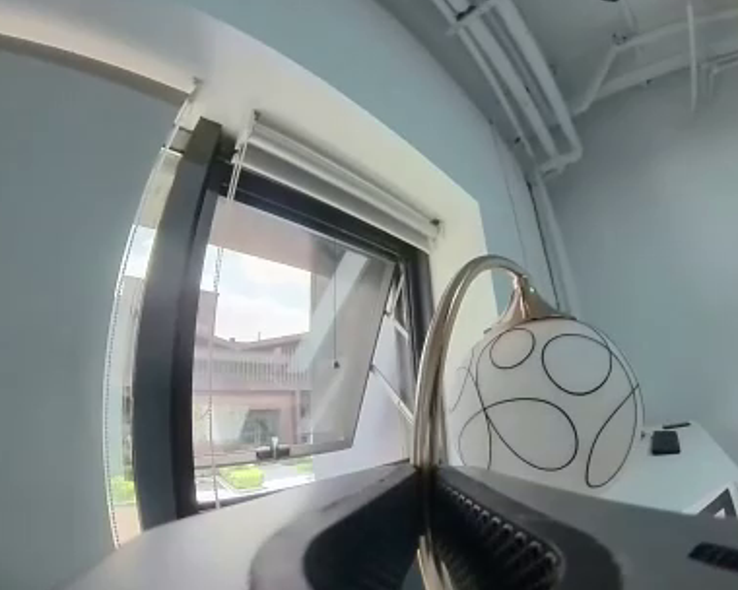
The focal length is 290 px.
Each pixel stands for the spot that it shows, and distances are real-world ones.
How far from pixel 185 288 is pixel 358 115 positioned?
0.55 m

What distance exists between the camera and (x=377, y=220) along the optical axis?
0.91 m

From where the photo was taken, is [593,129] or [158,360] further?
[593,129]

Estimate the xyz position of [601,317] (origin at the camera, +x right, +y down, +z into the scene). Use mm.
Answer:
(1488, 118, 1528)

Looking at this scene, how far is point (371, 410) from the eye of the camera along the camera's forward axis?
0.99 metres

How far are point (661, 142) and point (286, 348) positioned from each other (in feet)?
8.79

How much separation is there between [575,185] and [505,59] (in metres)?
1.08

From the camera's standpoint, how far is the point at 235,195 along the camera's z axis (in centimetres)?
65.1

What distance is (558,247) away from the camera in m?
1.71

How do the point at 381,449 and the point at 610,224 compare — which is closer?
the point at 381,449

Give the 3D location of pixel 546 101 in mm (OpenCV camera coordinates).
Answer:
(1138, -1358, 1592)

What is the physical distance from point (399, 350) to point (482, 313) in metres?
0.31

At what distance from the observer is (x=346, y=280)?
906mm

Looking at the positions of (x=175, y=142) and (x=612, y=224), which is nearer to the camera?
(x=175, y=142)

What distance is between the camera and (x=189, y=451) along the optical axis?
1.324ft

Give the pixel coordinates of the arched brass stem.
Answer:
(426,394)

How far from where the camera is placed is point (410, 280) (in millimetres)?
1011

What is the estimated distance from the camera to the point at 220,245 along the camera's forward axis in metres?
0.63
